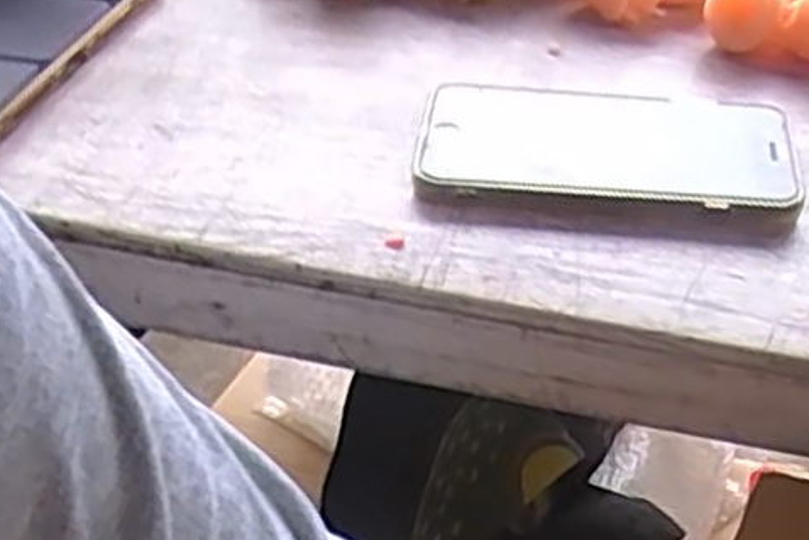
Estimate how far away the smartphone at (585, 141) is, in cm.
47.8
